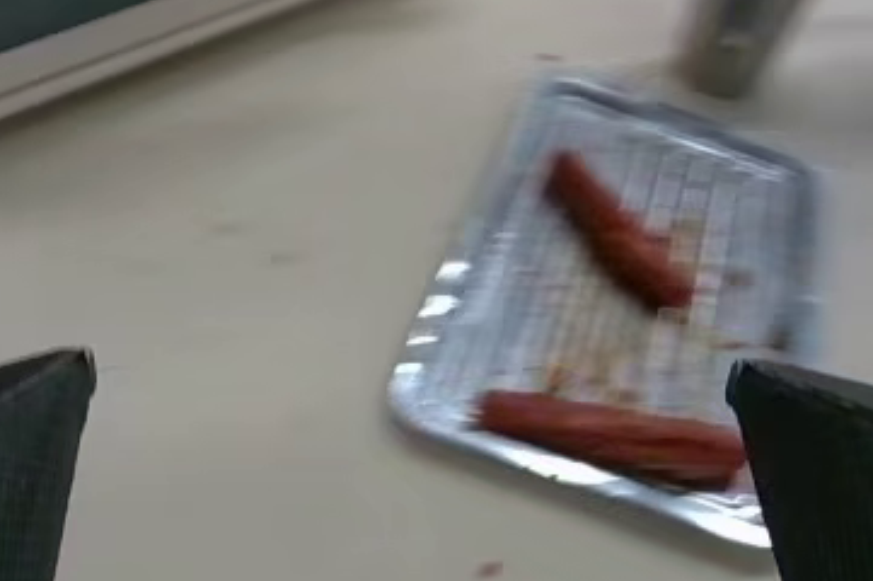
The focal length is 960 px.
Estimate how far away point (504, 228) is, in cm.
38.6
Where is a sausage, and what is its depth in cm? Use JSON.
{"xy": [700, 456], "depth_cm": 29.8}
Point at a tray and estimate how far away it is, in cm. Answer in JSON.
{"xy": [518, 313], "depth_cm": 35.6}
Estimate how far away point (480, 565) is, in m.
0.29
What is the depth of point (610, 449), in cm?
30.3
